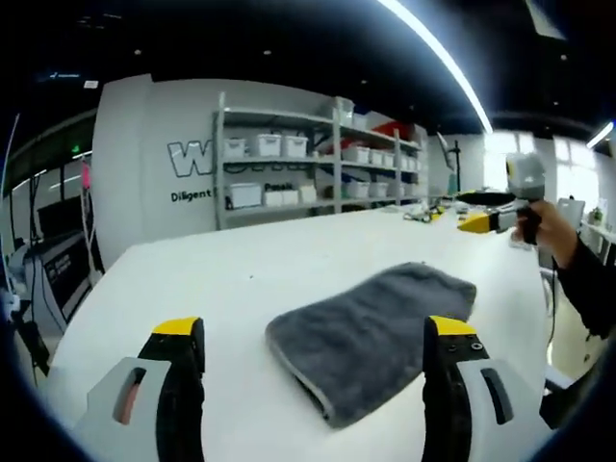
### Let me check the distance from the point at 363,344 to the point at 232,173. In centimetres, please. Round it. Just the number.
274

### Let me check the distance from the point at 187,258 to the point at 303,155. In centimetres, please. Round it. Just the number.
210

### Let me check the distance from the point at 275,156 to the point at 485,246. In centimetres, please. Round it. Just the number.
212

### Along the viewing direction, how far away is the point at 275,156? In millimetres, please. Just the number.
2167

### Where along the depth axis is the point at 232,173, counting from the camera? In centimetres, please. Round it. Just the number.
254

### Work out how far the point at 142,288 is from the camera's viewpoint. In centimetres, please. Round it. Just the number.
36

